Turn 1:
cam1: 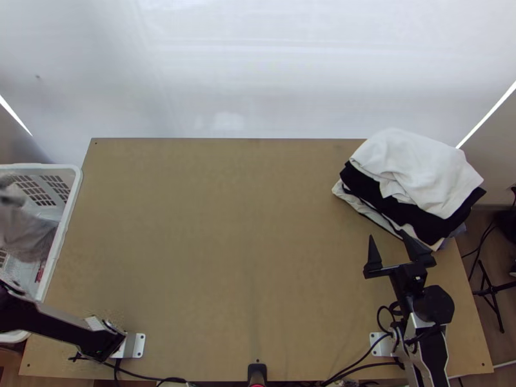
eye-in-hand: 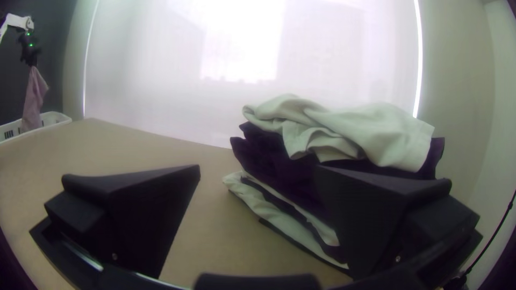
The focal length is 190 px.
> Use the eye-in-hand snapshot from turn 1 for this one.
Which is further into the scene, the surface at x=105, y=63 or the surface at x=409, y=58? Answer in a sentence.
The farther one is the surface at x=105, y=63.
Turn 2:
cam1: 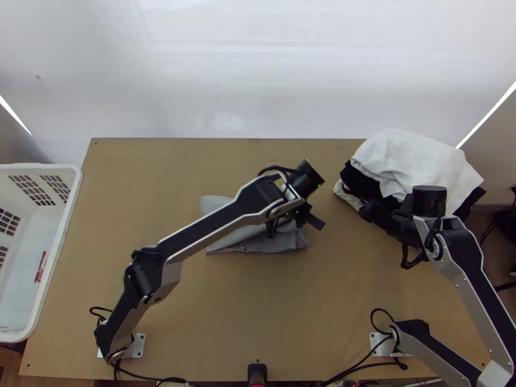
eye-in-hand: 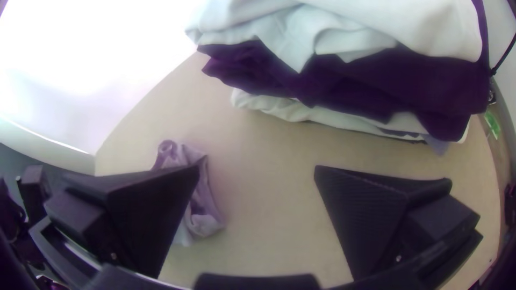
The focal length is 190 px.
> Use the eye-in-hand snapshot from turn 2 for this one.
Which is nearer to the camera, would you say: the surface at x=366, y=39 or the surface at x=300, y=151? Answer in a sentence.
The surface at x=366, y=39 is nearer the lens.
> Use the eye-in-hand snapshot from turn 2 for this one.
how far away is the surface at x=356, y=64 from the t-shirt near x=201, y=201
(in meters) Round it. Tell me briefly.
Somewhere around 0.29 m.
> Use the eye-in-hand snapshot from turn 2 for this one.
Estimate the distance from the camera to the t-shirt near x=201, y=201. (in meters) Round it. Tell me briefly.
Approximately 0.28 m.
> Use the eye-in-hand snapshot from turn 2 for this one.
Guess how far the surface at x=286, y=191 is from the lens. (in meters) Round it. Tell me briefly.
Roughly 0.24 m.
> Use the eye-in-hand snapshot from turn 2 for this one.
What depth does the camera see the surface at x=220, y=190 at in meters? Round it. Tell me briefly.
Depth: 0.29 m.
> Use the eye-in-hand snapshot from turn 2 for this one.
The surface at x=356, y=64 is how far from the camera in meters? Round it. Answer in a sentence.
Its depth is about 0.12 m.
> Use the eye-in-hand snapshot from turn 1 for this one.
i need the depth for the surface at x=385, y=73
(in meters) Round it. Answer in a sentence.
The camera is 0.58 m from the surface at x=385, y=73.
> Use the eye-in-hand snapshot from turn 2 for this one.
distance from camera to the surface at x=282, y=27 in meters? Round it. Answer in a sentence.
I'd estimate 0.14 m.
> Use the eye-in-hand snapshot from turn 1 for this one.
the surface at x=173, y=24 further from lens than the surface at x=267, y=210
Yes
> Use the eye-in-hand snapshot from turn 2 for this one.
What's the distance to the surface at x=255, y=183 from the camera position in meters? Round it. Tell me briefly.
Roughly 0.27 m from the viewpoint.
